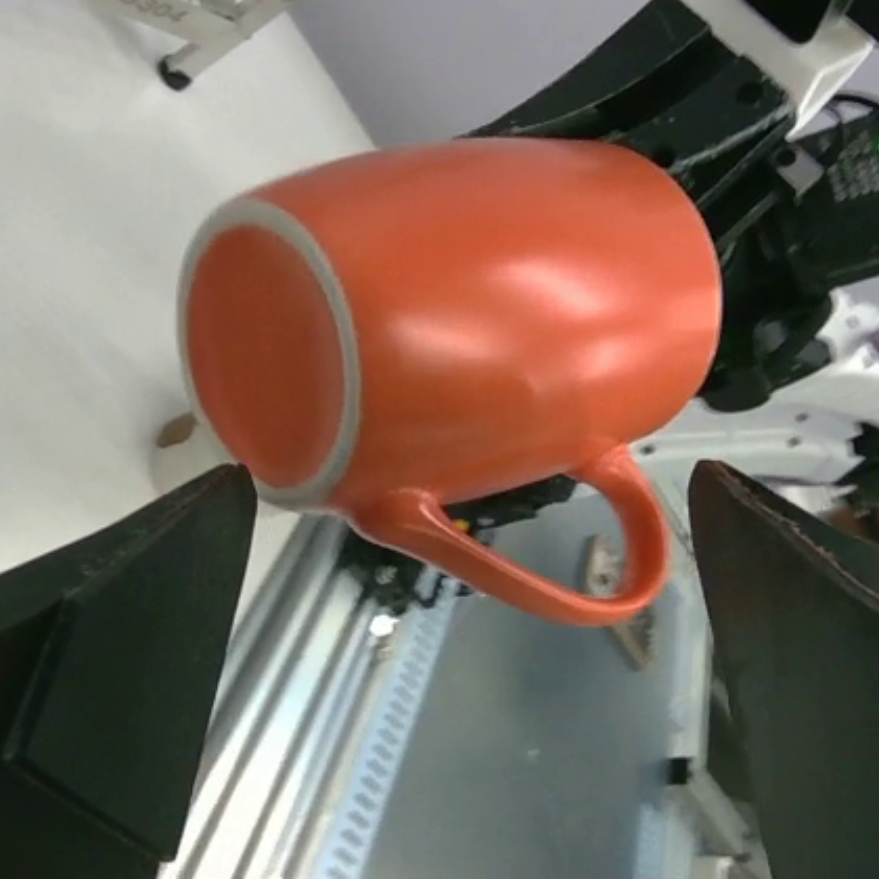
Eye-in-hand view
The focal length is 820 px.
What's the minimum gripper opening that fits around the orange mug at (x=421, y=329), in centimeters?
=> 11.5 centimeters.
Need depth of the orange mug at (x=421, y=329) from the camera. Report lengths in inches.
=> 5.4 inches.
